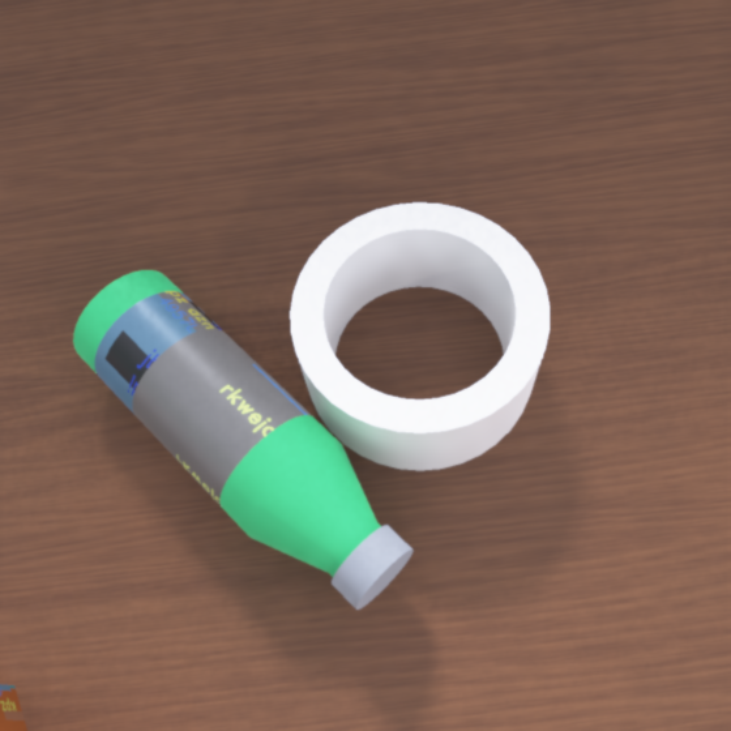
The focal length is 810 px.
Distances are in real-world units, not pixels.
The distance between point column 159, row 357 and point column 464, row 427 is 12 cm.
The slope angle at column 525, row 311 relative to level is 0 degrees.
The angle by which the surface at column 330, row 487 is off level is 32 degrees.
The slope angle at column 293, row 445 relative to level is 20 degrees.
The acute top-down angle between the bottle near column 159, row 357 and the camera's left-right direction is 45 degrees.
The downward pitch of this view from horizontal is 66 degrees.
